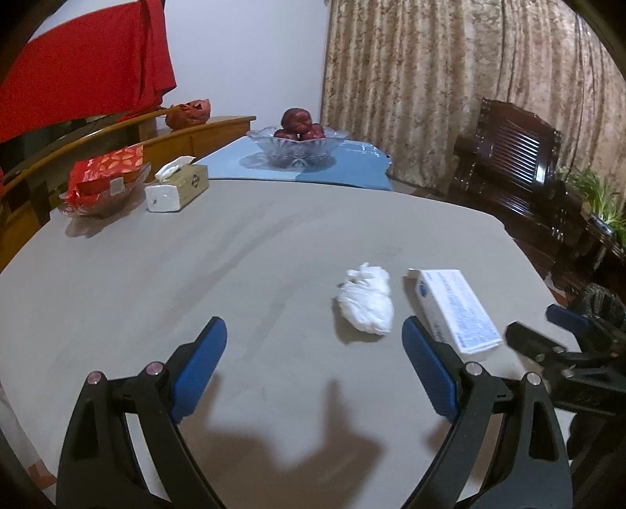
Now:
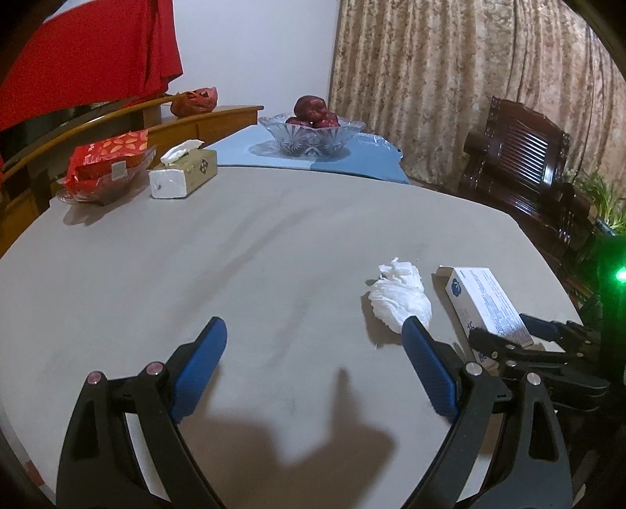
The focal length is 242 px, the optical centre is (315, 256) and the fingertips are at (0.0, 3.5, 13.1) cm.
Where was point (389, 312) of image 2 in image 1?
[352, 312]
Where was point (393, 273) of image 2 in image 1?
[359, 277]
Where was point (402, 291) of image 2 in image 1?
[364, 293]
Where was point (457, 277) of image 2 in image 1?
[424, 279]
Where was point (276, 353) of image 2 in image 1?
[254, 348]
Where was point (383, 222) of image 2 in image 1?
[359, 229]
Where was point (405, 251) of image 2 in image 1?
[378, 256]
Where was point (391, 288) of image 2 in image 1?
[355, 290]
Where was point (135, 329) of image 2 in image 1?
[132, 331]
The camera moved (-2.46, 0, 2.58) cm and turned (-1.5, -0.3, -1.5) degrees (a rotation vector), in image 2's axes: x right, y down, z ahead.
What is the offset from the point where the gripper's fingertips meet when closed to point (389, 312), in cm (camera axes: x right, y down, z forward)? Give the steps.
Same point in image 1: (352, 312)
Lens distortion: too large to triangulate
Depth by eye ≈ 17.0 cm
Right of the camera ≈ 5.5 cm
Down from the camera ≈ 4.1 cm
Offset = (right, down, depth) − fingertips = (5.5, 4.1, 17.0) − (0.0, 3.5, 13.1) = (5.5, 0.6, 3.9) cm
Between the fingers? no
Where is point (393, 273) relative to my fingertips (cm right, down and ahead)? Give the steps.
Same point in image 1: (359, 277)
Lens distortion: too large to triangulate
Depth by eye ≈ 19.9 cm
Right of the camera ≈ 6.7 cm
Down from the camera ≈ 1.4 cm
Offset = (right, down, depth) − fingertips = (6.7, 1.4, 19.9) − (0.0, 3.5, 13.1) = (6.7, -2.1, 6.8) cm
Between the fingers? no
